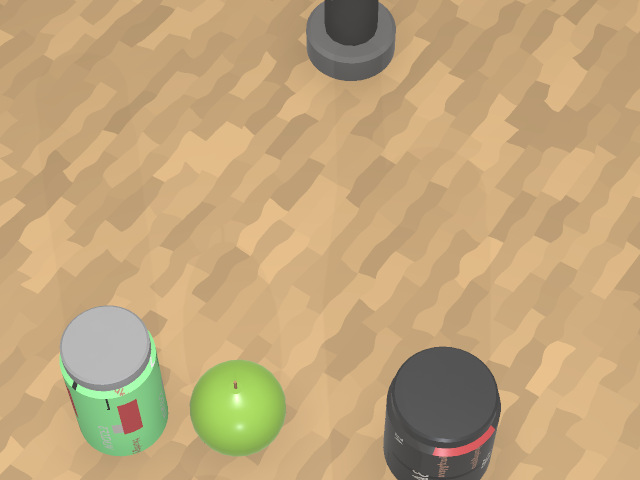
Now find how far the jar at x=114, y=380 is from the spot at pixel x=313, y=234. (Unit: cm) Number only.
29
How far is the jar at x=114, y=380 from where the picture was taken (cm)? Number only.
112
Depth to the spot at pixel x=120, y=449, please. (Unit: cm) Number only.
121
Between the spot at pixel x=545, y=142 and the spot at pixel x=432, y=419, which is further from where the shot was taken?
spot at pixel x=545, y=142
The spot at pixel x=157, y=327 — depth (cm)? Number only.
130
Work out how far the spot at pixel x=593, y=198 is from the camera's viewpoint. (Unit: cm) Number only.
137
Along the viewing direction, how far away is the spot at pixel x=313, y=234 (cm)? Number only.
135
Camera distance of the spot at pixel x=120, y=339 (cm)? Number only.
114
